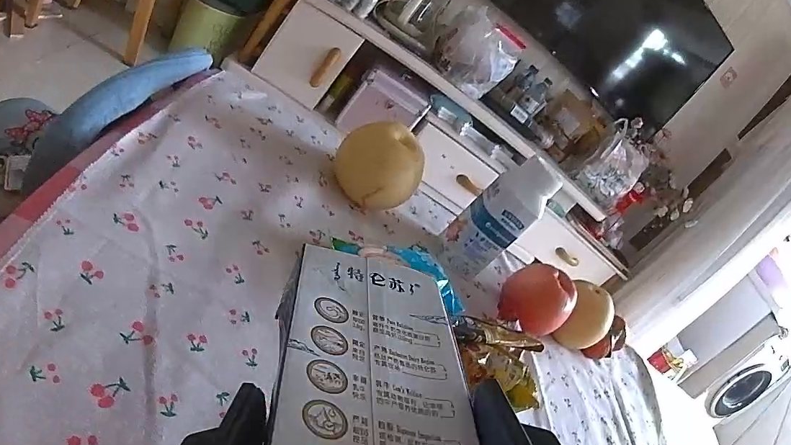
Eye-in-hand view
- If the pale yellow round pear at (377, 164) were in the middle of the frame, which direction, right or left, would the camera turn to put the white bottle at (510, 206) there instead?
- right
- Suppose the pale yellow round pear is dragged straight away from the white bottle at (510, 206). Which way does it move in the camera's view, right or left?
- left
